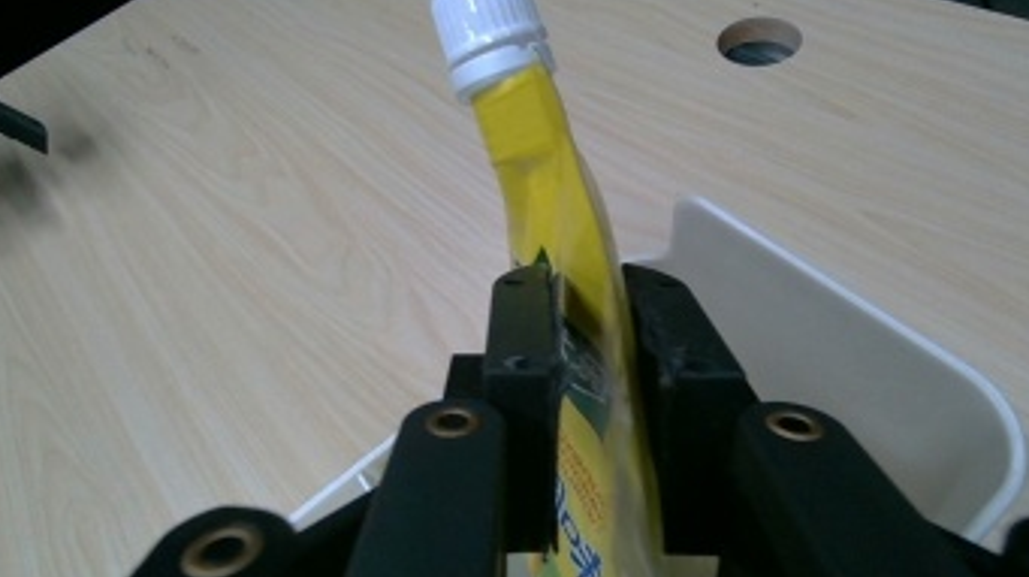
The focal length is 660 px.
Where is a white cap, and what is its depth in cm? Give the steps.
Pixel: (490, 25)
Endpoints: (443, 43), (536, 8)
Size in the image = sqrt((536 - 443)^2 + (43 - 8)^2) = 99 px
Actual size ≈ 1.6 cm
Depth = focal length * actual size / size in the image = 660 * 1.6 / 99 = 10.7 cm
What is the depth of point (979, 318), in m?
0.268
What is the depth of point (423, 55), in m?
0.469
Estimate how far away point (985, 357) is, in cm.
25.9
